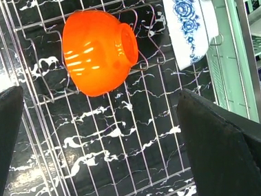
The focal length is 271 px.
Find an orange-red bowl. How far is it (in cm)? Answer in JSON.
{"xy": [97, 60], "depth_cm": 30.3}
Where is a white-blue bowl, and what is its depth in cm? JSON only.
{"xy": [188, 22], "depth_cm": 31.2}
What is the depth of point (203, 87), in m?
0.473
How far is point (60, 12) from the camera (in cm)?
40.2
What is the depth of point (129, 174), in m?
0.456
